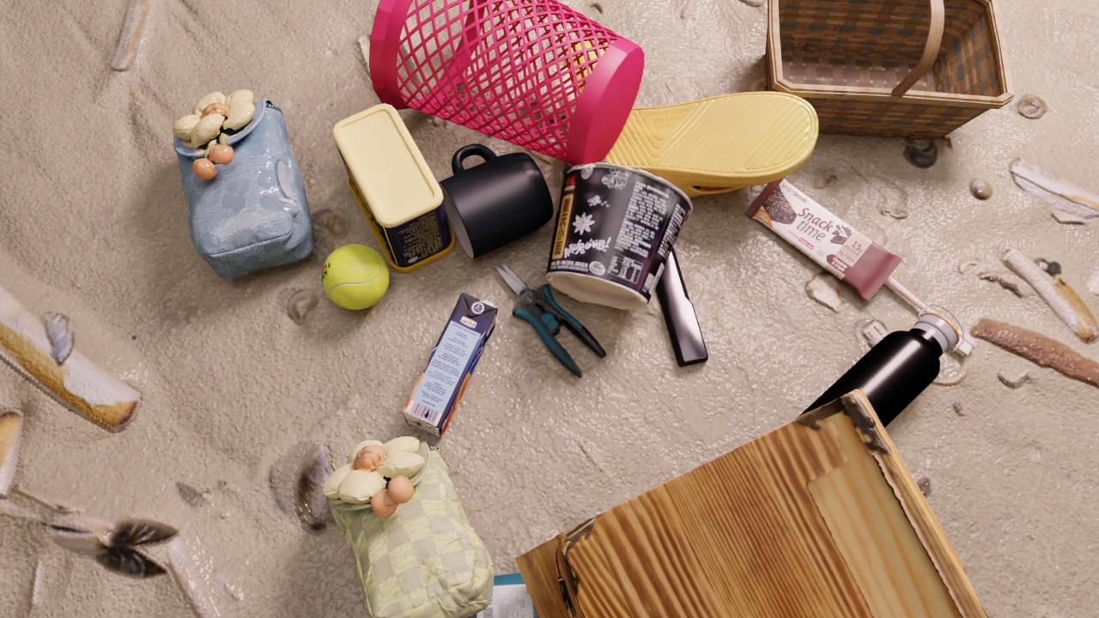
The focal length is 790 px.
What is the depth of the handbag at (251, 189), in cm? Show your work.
Endpoints: (255, 100), (298, 261)
Real span ≈ 16.7 cm
Span in pixels = sqrt((298 - 255)^2 + (261 - 100)^2) = 167 px
Depth = focal length * real span / span in pixels = 790 * 16.7 / 167 = 79.0 cm
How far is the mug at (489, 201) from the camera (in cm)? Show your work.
Endpoints: (469, 144), (512, 242)
Real span ≈ 11.0 cm
Span in pixels = sqrt((512 - 469)^2 + (242 - 144)^2) = 107 px
Depth = focal length * real span / span in pixels = 790 * 11.0 / 107 = 81.2 cm
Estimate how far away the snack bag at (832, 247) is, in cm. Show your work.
Endpoints: (763, 189), (887, 280)
Real span ≈ 16.2 cm
Span in pixels = sqrt((887 - 763)^2 + (280 - 189)^2) = 154 px
Depth = focal length * real span / span in pixels = 790 * 16.2 / 154 = 83.1 cm
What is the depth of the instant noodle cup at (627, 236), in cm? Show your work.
Endpoints: (632, 167), (605, 305)
Real span ≈ 13.8 cm
Span in pixels = sqrt((632 - 605)^2 + (305 - 167)^2) = 141 px
Depth = focal length * real span / span in pixels = 790 * 13.8 / 141 = 77.3 cm
